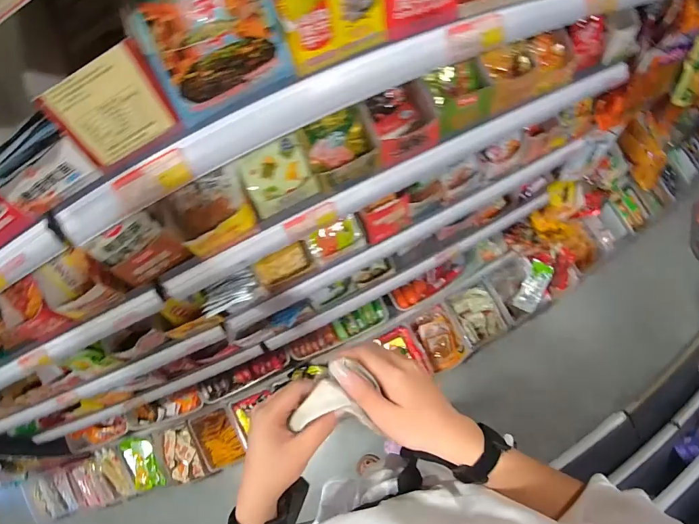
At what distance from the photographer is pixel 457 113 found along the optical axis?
50.6 cm

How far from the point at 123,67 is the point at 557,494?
0.53m

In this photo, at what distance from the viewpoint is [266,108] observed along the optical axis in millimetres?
339

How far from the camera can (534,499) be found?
1.066ft

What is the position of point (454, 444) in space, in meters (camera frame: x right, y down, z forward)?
(0.093, 0.163, 0.335)

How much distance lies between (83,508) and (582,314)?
6.465 ft

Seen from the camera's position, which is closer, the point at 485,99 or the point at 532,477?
the point at 532,477

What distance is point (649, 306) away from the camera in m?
1.29

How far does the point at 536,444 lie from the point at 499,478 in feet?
3.50

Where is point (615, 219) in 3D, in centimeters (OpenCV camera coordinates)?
(101.0, -14.3, 133.5)

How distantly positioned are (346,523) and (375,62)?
445 mm

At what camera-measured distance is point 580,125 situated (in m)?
0.76

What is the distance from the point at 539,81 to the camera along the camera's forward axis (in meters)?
0.54

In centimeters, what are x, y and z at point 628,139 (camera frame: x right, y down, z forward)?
(109.9, -45.8, 131.1)

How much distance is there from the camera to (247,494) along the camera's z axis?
1.062ft

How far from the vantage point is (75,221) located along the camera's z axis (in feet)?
1.06

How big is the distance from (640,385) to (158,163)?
1664 millimetres

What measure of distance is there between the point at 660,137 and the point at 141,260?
5.999 feet

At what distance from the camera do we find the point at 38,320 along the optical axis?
45.6 centimetres
